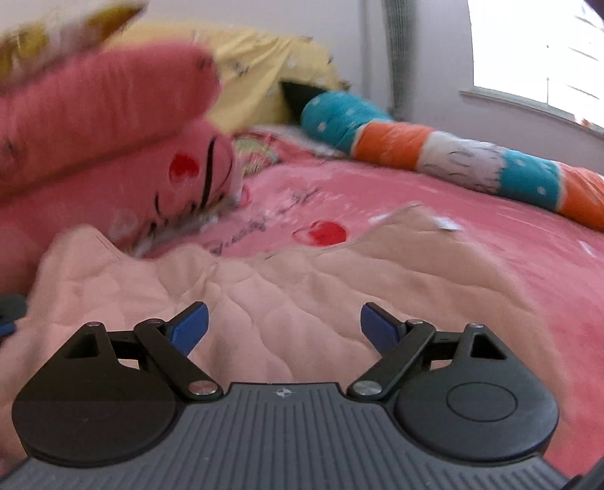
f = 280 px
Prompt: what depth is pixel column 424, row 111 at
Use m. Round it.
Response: Looks like 1.77 m.

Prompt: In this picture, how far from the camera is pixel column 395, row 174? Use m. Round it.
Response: Estimated at 0.77 m.

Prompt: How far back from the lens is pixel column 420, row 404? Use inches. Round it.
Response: Its depth is about 2 in.

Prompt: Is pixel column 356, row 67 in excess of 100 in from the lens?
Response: no

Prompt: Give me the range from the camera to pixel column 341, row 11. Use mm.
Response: Somewhere near 1386 mm.

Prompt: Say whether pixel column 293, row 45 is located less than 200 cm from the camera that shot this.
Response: yes

